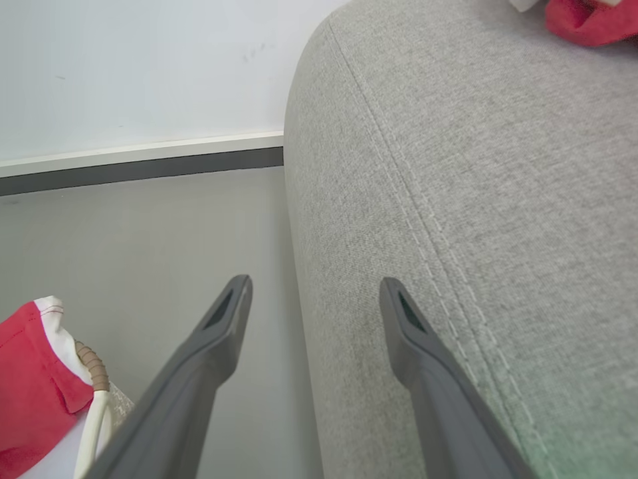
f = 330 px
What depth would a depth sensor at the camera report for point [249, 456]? roughly 0.332 meters
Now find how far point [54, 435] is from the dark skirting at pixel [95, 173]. roughly 0.479 meters
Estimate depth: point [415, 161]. roughly 0.131 meters
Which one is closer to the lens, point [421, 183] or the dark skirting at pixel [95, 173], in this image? point [421, 183]
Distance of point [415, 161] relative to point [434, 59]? roughly 0.066 meters
